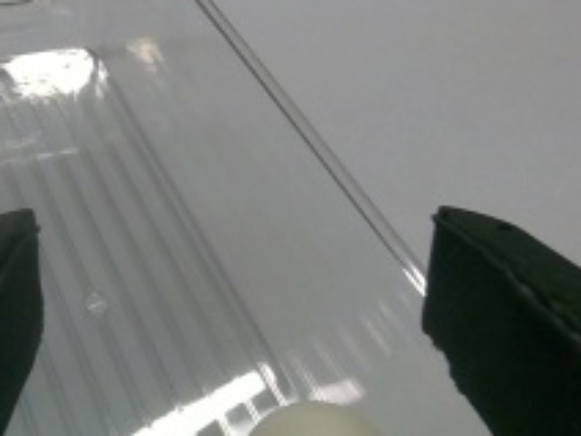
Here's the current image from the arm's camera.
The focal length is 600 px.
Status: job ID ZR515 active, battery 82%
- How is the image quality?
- The image is soft and slightly grainy, with bright glare in places.
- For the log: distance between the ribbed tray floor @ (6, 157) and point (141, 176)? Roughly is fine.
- 51 millimeters
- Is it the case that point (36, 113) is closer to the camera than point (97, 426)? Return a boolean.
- false
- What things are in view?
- Clear ribbed tray, dark gripper fingers, pale rounded object, grey surface
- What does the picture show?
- A close view of a clear plastic tray with a ribbed base on a plain grey surface, with dark gripper fingers at the sides.
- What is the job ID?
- ZR515
